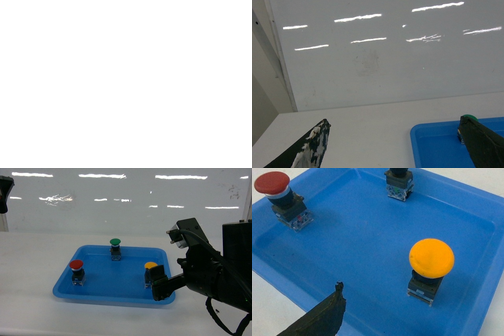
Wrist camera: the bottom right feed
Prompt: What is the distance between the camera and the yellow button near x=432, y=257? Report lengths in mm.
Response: 164 mm.

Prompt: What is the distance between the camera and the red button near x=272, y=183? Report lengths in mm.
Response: 227 mm.

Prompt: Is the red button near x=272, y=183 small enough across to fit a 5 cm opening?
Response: Yes.

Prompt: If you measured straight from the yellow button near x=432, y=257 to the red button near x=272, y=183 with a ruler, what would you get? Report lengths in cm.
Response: 20.8 cm.

